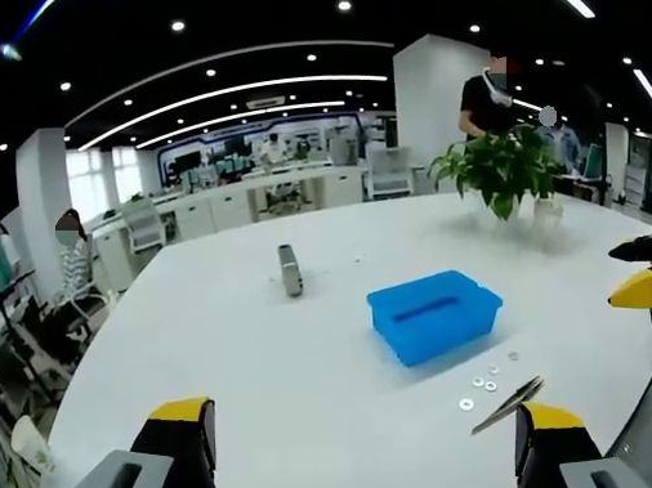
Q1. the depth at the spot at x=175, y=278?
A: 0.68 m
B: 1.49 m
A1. A

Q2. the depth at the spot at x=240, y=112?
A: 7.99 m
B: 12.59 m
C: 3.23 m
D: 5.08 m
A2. D

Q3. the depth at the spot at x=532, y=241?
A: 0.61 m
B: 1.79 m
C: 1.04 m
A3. A

